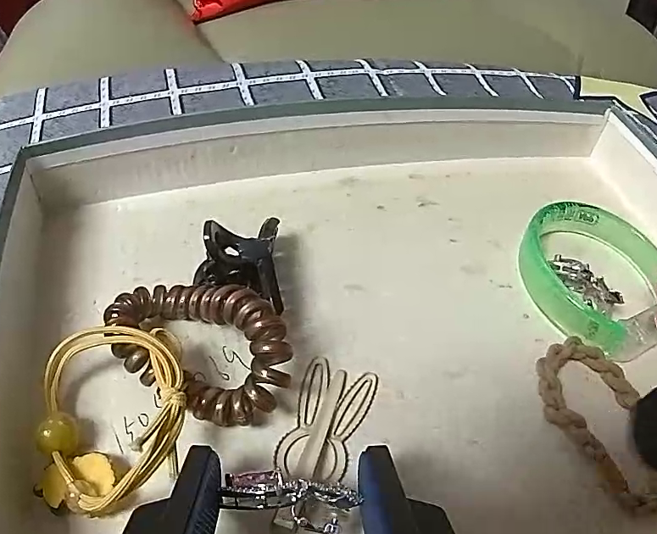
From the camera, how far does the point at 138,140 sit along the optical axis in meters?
0.188

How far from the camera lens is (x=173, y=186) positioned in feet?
0.675

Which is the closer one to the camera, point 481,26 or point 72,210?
point 72,210

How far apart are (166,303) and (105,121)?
150mm

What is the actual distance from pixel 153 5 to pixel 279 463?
63.5cm

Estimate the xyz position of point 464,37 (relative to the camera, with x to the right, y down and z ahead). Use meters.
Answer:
(0.171, -0.289, 0.596)

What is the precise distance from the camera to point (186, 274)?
0.580 ft

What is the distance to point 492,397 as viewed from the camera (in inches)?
6.08

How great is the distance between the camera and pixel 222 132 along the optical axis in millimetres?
198

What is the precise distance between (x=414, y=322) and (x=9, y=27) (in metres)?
1.064

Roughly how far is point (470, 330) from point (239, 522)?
0.097 metres

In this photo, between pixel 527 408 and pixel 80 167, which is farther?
pixel 80 167

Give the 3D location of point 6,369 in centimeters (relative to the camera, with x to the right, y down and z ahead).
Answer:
(-9.0, 2.7, 12.4)

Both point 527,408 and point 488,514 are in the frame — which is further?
point 527,408

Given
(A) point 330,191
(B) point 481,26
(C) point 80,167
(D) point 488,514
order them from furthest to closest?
(B) point 481,26 → (A) point 330,191 → (C) point 80,167 → (D) point 488,514

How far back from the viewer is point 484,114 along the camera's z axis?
0.228 metres

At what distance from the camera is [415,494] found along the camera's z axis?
0.131m

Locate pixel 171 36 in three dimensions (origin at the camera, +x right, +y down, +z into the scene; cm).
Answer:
(-16.2, -25.1, 50.7)

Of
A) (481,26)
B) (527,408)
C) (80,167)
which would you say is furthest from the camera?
(481,26)

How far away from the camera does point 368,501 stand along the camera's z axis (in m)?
0.099

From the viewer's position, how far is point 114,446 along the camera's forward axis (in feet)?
0.429

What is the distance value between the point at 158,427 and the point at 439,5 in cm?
71.5

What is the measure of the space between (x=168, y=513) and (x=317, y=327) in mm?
89
